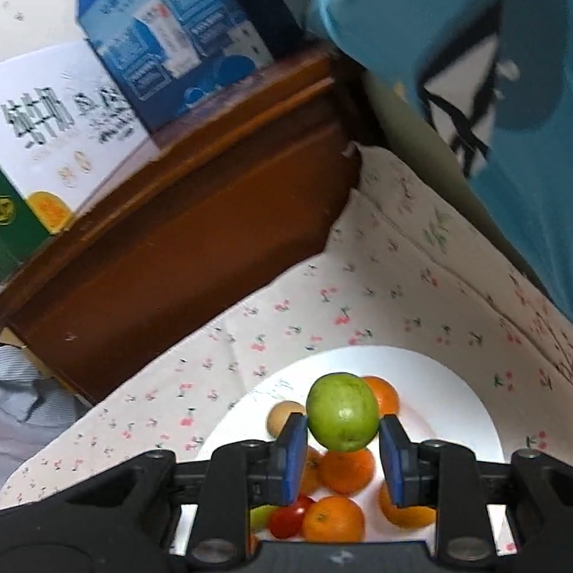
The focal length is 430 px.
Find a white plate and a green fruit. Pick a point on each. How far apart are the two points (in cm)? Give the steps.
White plate: at (441, 407), depth ≈ 23.2 cm
Green fruit: at (341, 404), depth ≈ 14.4 cm
Offset in the image plane ≈ 5.9 cm
Depth offset = 23.2 − 14.4 = 8.8 cm
Total distance = √(offset in the image plane² + depth offset²) = √(5.9² + 8.8²) = 10.6 cm
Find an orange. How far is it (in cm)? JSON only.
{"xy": [332, 519], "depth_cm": 19.6}
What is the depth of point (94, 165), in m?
0.428
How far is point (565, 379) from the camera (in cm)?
18.1
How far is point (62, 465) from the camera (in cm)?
37.7
